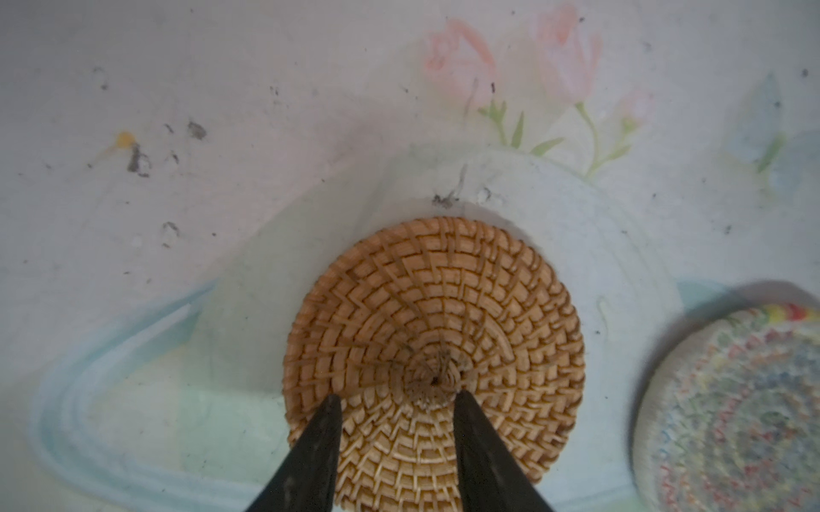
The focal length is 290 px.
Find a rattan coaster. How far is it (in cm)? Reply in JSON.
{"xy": [440, 310], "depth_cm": 9.6}
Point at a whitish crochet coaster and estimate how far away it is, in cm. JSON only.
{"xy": [727, 429], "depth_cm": 11.6}
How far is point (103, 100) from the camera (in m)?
0.086
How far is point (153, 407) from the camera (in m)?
0.096
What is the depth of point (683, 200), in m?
0.110
